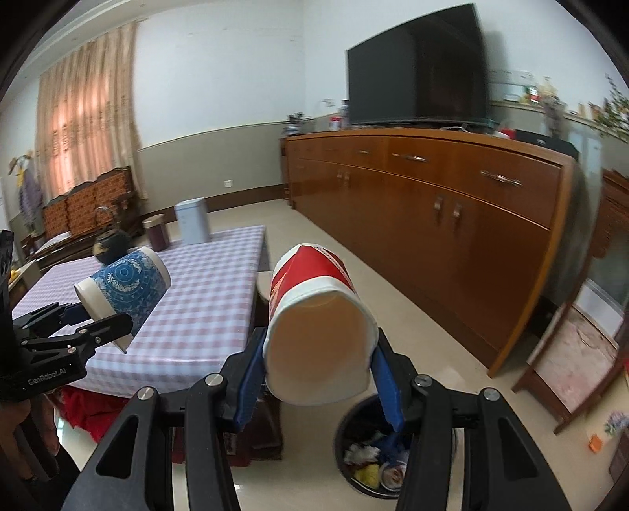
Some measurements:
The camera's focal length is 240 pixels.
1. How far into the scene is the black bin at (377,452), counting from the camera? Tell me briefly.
424 mm.
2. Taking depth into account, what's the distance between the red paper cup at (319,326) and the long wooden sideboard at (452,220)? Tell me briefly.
Just about 828 mm.
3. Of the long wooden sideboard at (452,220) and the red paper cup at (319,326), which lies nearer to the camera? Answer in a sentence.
The closer one is the red paper cup.
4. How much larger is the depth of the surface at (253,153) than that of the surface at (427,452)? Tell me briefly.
Approximately 2483 mm.
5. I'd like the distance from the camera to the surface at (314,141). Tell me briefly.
Maybe 1599 mm.
